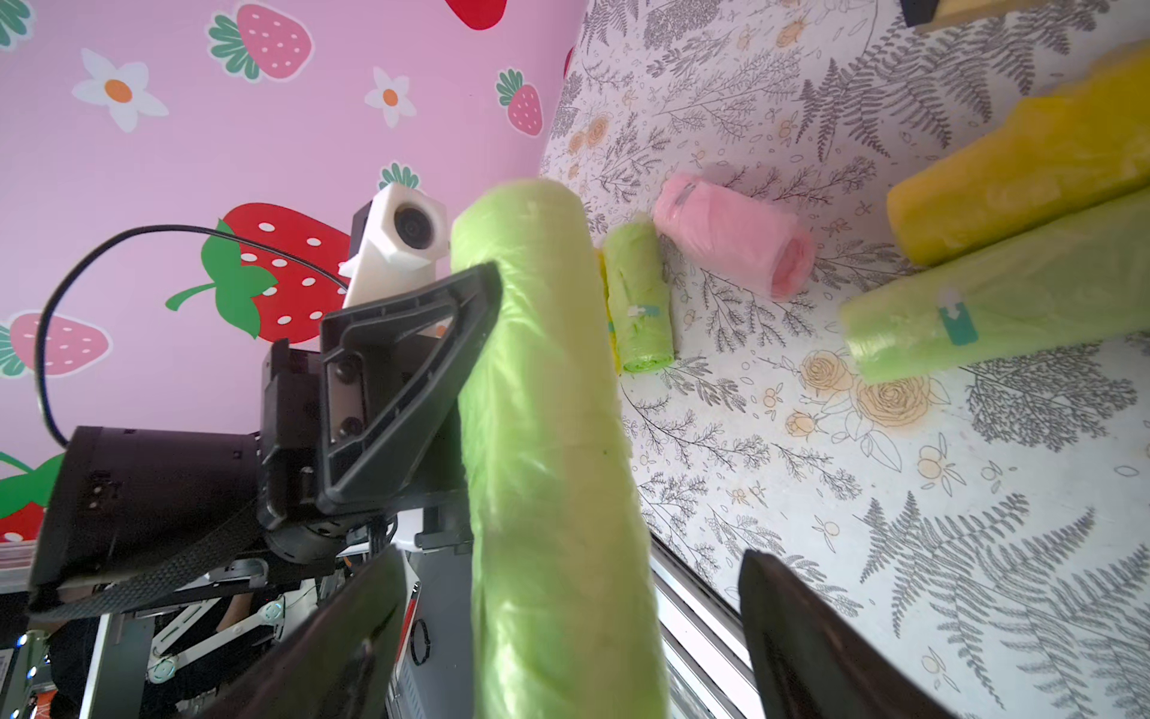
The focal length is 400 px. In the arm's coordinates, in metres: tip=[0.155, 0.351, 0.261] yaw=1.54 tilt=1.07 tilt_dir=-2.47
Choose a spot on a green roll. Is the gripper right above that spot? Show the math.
Green roll: at (964, 328)
Where the gripper would land: (569, 581)
Error right in the image ≈ 0.063 m
Error up in the image ≈ 0.091 m
Image right, in the arm's axes = (cos(yaw), sin(yaw)) = (cos(1.54), sin(1.54)) = (0.031, 1.000)
Image up, in the arm's axes = (-sin(yaw), cos(yaw)) = (-1.000, 0.031)
Move = error right × image right + error up × image up = 0.063 × (0.031, 1.000) + 0.091 × (-1.000, 0.031) = (-0.089, 0.066) m
Goal = tip + move = (0.155, 0.351) + (-0.089, 0.066) = (0.066, 0.417) m
Length of the move = √((-0.089)² + 0.066²) = 0.111 m
Lined up (within 0.02 m)? 0.111 ≥ 0.02, so no
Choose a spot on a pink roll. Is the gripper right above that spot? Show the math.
Pink roll: at (732, 233)
Where the gripper would land: (569, 581)
Error right in the image ≈ -0.042 m (measured in the arm's xy plane; from this camera angle, the point appears right of the landing spot)
Error up in the image ≈ 0.180 m
Image right, in the arm's axes = (cos(yaw), sin(yaw)) = (cos(1.54), sin(1.54)) = (0.031, 1.000)
Image up, in the arm's axes = (-sin(yaw), cos(yaw)) = (-1.000, 0.031)
Move = error right × image right + error up × image up = -0.042 × (0.031, 1.000) + 0.180 × (-1.000, 0.031) = (-0.181, -0.036) m
Goal = tip + move = (0.155, 0.351) + (-0.181, -0.036) = (-0.026, 0.315) m
Length of the move = √((-0.181)² + (-0.036)²) = 0.185 m
Lined up (within 0.02 m)? 0.185 ≥ 0.02, so no
